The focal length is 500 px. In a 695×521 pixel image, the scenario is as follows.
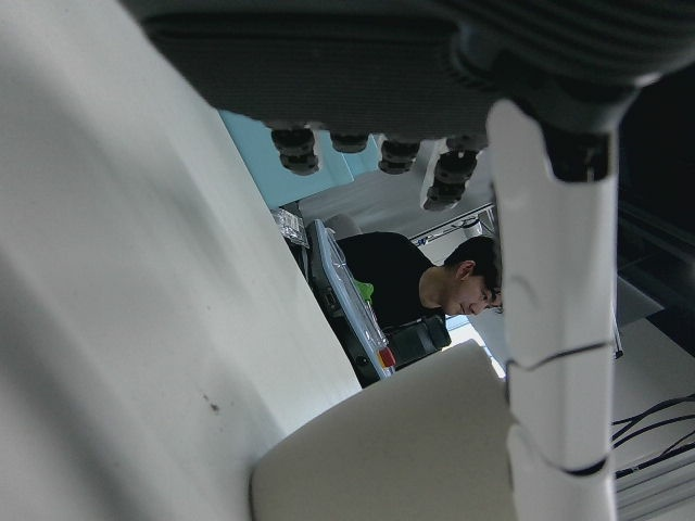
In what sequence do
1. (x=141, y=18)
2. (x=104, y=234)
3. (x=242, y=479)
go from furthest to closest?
(x=242, y=479) > (x=104, y=234) > (x=141, y=18)

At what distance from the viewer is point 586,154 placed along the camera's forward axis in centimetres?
7.3

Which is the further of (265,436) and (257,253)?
(257,253)

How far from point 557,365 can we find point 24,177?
0.147m

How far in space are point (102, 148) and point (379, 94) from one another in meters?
0.155

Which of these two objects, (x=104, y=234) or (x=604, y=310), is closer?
(x=604, y=310)

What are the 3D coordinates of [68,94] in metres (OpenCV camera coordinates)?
(-0.107, -0.062, 0.191)

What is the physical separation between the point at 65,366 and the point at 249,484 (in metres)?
0.100

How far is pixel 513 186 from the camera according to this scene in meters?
0.080

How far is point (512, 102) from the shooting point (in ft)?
0.248

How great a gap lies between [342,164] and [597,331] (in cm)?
40.3

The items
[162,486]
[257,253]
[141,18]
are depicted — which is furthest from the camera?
[257,253]

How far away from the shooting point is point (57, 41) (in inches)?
7.87

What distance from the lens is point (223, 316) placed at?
0.821 ft

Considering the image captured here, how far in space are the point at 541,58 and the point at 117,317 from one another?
0.144 m

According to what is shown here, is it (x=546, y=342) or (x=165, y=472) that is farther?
(x=165, y=472)

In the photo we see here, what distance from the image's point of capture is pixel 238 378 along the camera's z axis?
23.5 centimetres

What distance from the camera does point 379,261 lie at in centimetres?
148.8

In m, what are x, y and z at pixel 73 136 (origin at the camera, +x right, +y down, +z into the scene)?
(-0.099, -0.044, 0.181)

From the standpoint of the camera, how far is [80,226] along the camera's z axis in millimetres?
162

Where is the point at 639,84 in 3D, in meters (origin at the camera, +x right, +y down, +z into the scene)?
(0.038, -0.023, 0.066)

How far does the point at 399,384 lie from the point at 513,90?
0.144 meters

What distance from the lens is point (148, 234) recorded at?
0.207 meters
